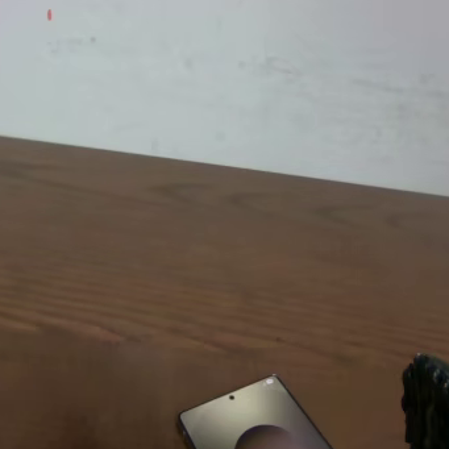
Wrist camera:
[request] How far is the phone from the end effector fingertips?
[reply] 7.4 inches.
